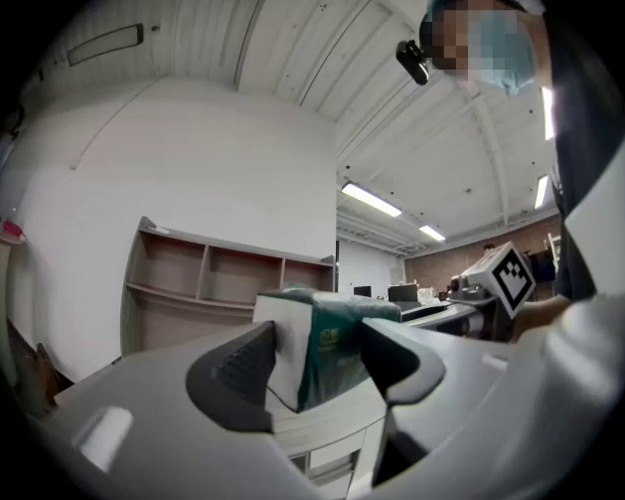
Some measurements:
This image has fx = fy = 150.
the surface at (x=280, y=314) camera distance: 4 in.
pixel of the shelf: (x=211, y=275)
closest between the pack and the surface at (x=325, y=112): The pack.
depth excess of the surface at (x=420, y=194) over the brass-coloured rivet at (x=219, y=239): Brass-coloured rivet not visible.
